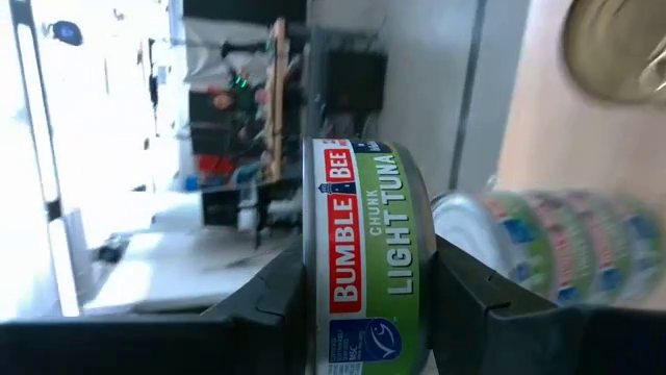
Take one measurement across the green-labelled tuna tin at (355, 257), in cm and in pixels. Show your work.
Actual size ≈ 2.9 cm
Edge pixels: (313, 257), (429, 257)
Size in the image = 429 − 313 = 116 px
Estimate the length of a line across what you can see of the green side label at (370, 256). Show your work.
Actual size ≈ 2.5 cm
Edge pixels: (317, 257), (418, 256)
Size in the image = √((418 − 317)² + (257 − 256)²) = 101 px
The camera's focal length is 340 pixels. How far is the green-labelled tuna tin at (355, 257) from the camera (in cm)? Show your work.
Distance = focal length × actual size / size in the image = 340 × 2.9 / 116 = 8.5 cm
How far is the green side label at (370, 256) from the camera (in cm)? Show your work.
Distance = focal length × actual size / size in the image = 340 × 2.5 / 101 = 8.4 cm
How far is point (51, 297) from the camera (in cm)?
254.7
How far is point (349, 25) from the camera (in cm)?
345.4
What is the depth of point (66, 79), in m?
3.75
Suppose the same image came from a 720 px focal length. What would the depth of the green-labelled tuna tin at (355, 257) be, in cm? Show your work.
Distance = focal length × actual size / size in the image = 720 × 2.9 / 116 = 18.0 cm
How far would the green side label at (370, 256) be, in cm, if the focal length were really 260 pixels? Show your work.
Distance = focal length × actual size / size in the image = 260 × 2.5 / 101 = 6.4 cm
